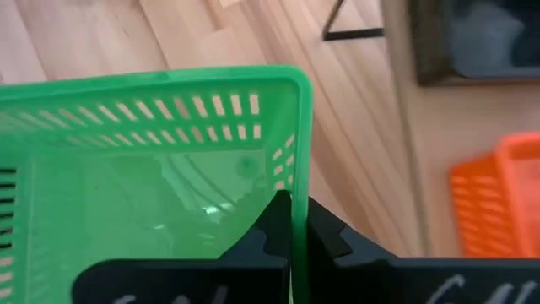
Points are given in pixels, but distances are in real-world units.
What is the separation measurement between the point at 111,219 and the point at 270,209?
0.124 meters

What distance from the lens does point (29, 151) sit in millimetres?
157

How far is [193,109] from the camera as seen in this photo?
0.118 m

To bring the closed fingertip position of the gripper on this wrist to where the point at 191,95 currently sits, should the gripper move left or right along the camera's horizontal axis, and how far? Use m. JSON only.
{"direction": "left", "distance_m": 0.040}

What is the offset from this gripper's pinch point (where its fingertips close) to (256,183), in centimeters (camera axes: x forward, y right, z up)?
(5.4, -1.8, 0.1)

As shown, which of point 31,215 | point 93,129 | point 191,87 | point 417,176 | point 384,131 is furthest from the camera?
point 384,131

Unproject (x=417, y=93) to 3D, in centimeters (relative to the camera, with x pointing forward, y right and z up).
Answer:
(19.5, 10.6, 4.3)

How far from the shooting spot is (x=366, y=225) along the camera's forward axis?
0.327 metres

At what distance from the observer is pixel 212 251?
0.528 ft

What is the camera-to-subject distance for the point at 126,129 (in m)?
0.140

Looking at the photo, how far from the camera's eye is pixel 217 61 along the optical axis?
1.119 ft

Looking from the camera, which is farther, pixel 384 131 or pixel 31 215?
pixel 384 131

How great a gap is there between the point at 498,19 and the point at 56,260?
0.341 meters

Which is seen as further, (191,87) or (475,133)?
(475,133)

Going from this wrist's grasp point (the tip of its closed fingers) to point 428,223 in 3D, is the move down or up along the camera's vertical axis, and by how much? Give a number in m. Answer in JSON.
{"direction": "down", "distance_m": 0.028}

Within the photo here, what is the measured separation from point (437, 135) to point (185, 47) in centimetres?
29.3

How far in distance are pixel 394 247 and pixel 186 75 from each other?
32.2 centimetres

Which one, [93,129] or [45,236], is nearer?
[93,129]

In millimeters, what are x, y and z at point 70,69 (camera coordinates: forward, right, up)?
(330, -240, 102)

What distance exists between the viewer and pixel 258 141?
0.512ft

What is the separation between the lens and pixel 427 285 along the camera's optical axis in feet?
0.120

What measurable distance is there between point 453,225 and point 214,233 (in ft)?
0.519

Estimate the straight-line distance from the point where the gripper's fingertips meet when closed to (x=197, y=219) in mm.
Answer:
78

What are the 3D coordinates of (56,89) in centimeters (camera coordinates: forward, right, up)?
(9.9, -7.7, 2.4)

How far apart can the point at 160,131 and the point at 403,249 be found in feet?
1.018

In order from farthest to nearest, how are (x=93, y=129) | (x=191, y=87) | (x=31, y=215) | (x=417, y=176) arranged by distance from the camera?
(x=417, y=176), (x=31, y=215), (x=93, y=129), (x=191, y=87)

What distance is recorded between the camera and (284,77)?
0.299 ft
